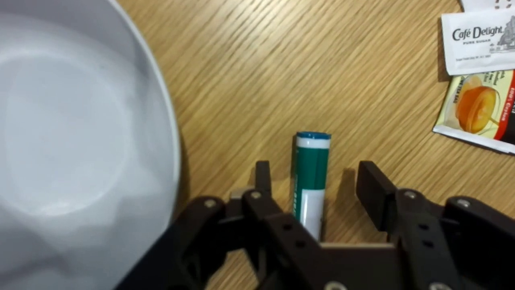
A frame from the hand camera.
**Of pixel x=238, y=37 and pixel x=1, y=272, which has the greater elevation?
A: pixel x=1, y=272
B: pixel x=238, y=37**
A: pixel x=1, y=272

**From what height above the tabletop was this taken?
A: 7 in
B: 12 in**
A: 7 in

